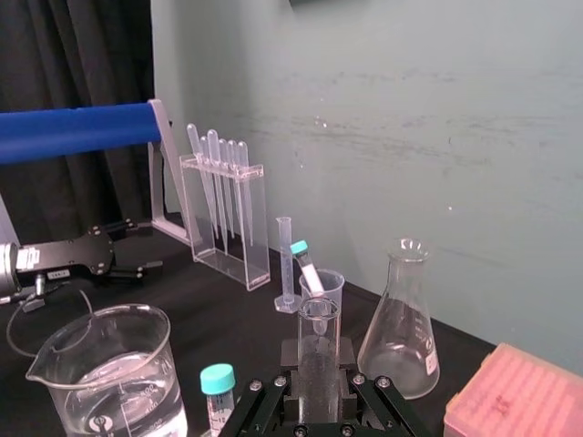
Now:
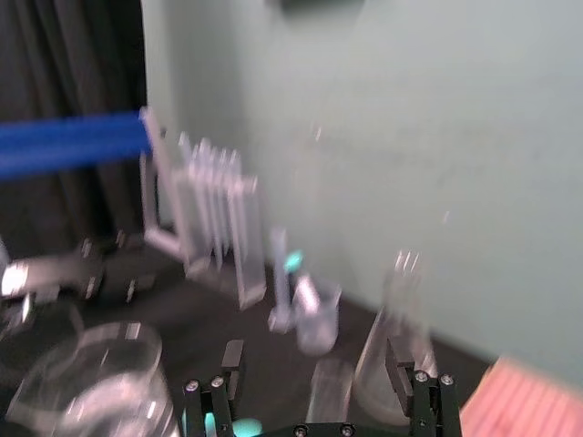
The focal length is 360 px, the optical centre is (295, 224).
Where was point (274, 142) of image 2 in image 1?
[280, 133]
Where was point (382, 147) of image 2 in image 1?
[387, 139]
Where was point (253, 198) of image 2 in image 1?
[259, 187]
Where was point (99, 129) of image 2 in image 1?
[108, 117]
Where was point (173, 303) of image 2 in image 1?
[180, 288]
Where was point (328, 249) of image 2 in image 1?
[332, 241]
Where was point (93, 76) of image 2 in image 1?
[101, 65]
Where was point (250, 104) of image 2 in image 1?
[256, 95]
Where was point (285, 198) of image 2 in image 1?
[290, 190]
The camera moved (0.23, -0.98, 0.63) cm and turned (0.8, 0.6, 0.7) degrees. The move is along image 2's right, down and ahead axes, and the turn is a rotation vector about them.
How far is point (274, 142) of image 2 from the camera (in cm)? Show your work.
Same point in image 1: (280, 133)
Lens distortion: small
Without the rotation = (280, 133) rotated by (-0.8, -0.6, -0.7) degrees = (275, 138)
Parallax in y = 138 - 142 = -4 px, too small to triangulate
Depth ≈ 102.5 cm
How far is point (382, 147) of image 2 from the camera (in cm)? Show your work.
Same point in image 1: (387, 139)
Lens distortion: small
Without the rotation = (387, 139) rotated by (-0.8, -0.6, -0.7) degrees = (382, 143)
Parallax in y = 143 - 147 = -4 px, too small to triangulate
Depth ≈ 76.7 cm
